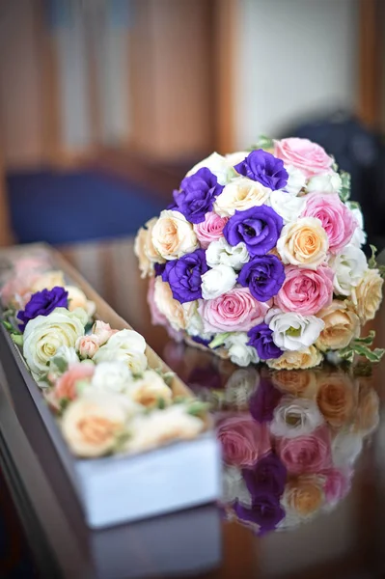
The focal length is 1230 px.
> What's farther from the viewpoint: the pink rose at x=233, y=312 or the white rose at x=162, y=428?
pink rose
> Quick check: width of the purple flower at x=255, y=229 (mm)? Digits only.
54
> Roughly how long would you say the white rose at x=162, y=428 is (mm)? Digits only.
55
